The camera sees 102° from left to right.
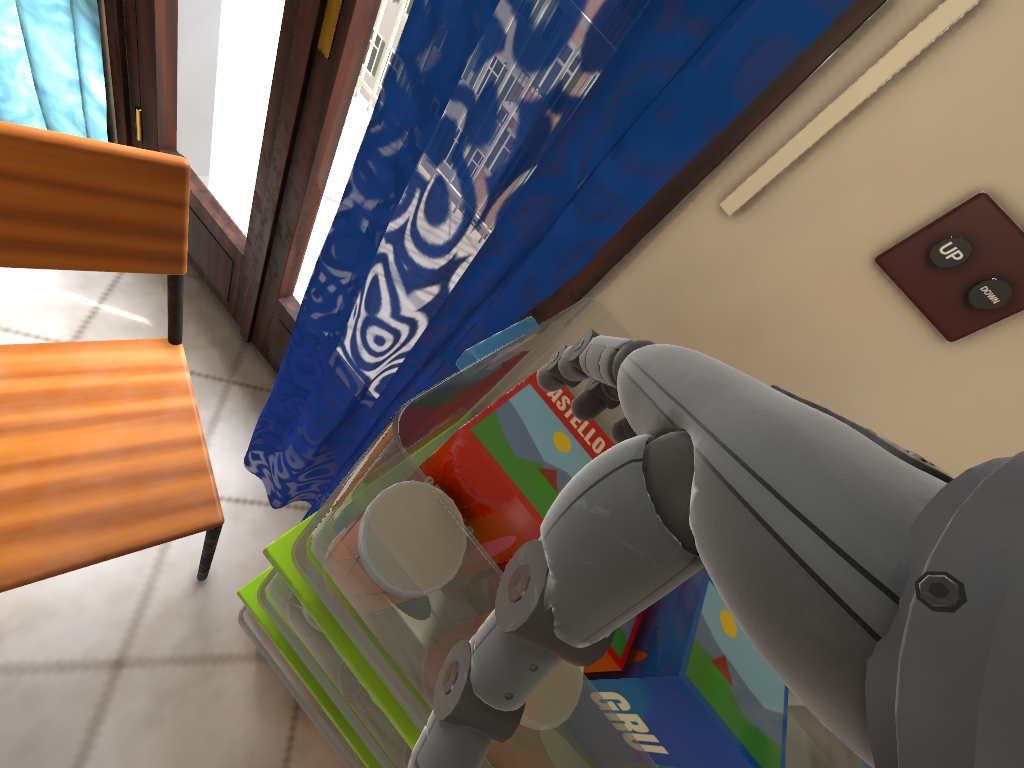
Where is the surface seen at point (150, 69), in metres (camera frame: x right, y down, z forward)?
(-0.855, -0.743, 0.977)

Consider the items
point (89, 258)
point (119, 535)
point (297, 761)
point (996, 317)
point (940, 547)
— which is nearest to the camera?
point (940, 547)

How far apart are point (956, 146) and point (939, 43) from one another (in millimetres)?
84

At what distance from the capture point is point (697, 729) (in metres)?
0.440

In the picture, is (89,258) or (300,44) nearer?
(89,258)

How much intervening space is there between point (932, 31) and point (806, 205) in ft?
0.465

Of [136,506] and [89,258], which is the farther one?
[136,506]

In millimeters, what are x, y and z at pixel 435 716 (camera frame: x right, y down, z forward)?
(-20, 86, 106)

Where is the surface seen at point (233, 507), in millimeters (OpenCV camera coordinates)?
(-692, 307, 1028)

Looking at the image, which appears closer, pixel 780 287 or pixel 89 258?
pixel 780 287

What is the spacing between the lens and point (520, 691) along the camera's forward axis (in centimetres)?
10.1

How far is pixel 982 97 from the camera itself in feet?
1.116

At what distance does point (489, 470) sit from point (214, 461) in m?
0.952

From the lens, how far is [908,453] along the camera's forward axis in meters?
0.066

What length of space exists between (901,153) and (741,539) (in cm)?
50.7

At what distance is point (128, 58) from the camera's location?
1.010m

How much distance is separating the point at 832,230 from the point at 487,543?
51.5cm

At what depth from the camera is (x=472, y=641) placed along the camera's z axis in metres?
0.110

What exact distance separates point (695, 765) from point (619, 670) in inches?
5.21

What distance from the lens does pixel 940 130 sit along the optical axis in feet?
1.178

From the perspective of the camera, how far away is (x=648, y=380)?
4.18 inches

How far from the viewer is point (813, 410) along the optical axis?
76 millimetres

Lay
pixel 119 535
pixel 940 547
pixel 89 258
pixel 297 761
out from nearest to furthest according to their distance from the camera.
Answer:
pixel 940 547
pixel 89 258
pixel 119 535
pixel 297 761
